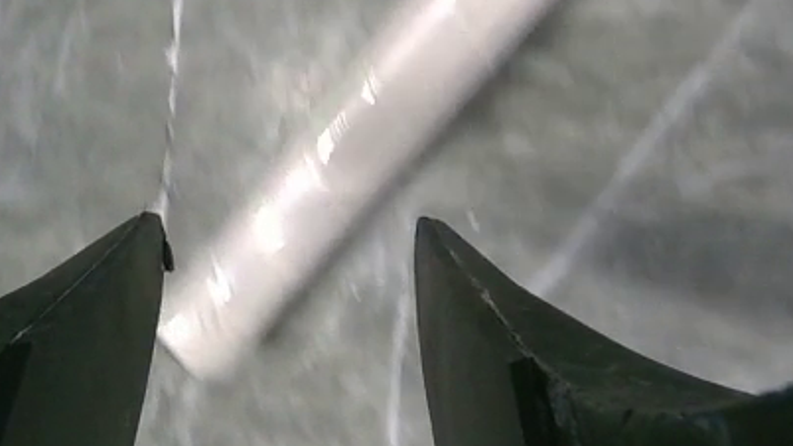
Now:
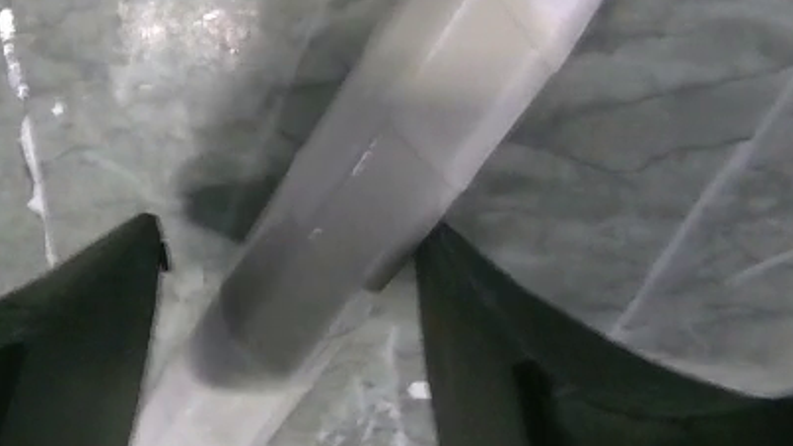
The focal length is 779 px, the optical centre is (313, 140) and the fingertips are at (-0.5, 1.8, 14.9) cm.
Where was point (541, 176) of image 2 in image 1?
[545, 79]
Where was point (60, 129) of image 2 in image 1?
[202, 1]
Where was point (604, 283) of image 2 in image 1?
[583, 173]
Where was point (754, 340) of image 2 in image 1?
[699, 244]
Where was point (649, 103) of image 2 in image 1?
[633, 28]
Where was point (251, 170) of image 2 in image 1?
[332, 49]
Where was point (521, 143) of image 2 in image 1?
[534, 50]
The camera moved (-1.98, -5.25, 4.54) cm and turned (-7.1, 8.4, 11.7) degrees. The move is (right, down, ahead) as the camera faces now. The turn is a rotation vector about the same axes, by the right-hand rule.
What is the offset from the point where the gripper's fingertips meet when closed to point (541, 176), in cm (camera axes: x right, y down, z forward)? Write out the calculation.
Same point in image 1: (545, 79)
Lens distortion: small
Without the rotation = (545, 79) rotated by (7.1, -8.4, -11.7) degrees = (403, -50)
Shift in y = -50 - 176 = -226 px
Pixels from centre = -50 - 140 = -190 px
Depth = (focal length × move down - pixels from centre × move ahead) / shift = (779 × (-5.25) - (-190) × 4.54) / (-226) = (-4089.75 - (-862.6)) / (-226) = -3227.15 / (-226) = 14.3 cm
Right of the camera = (x - centre x) × depth / focal length = (541 - 313) × 14.3 / 779 = 4.2 cm
Down from the camera = (y - centre y) × depth / focal length = (176 - 140) × 14.3 / 779 = 0.7 cm
From the fingertips = (right, down, depth) - fingertips = (4.2, 0.7, 14.3) - (-0.5, 1.8, 14.9) = (4.7, -1.1, -0.6) cm
Between the fingers? maybe
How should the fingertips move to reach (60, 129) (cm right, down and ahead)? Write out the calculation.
Same point in image 1: (202, 1)
Lens distortion: small
Without the rotation = (202, 1) rotated by (7.1, -8.4, -11.7) degrees = (39, -68)
Shift in y = -68 - 129 = -197 px
Pixels from centre = -68 - 140 = -208 px
Depth = (focal length × move down - pixels from centre × move ahead) / shift = (779 × (-5.25) - (-208) × 4.54) / (-197) = (-4089.75 - (-944.32)) / (-197) = -3145.43 / (-197) = 16.0 cm
Right of the camera = (x - centre x) × depth / focal length = (60 - 313) × 16.0 / 779 = -5.2 cm
Down from the camera = (y - centre y) × depth / focal length = (129 - 140) × 16.0 / 779 = -0.2 cm
From the fingertips = (right, down, depth) - fingertips = (-5.2, -0.2, 16.0) - (-0.5, 1.8, 14.9) = (-4.7, -2.0, 1.1) cm
Between the fingers? no
